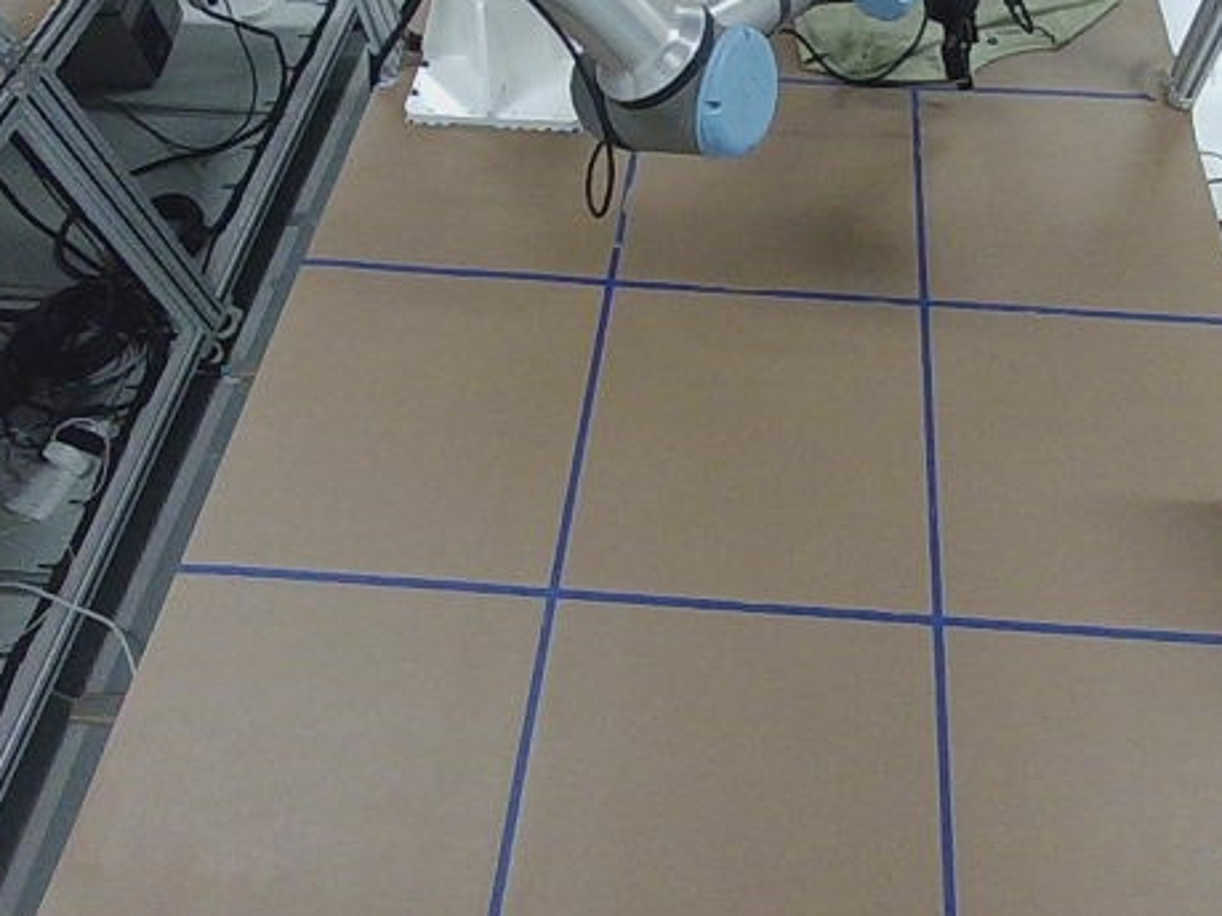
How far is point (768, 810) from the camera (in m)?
0.906
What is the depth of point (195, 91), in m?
2.502
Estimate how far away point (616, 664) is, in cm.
98.0
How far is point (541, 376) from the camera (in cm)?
117.2
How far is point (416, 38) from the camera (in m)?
1.464
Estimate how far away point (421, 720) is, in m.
0.951
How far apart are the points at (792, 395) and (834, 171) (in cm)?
36.7
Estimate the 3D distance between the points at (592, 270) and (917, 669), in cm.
62.0
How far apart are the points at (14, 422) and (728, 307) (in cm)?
160.1
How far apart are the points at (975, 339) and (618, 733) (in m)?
0.613
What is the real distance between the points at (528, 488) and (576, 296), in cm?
26.2
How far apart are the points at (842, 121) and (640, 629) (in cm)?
77.4
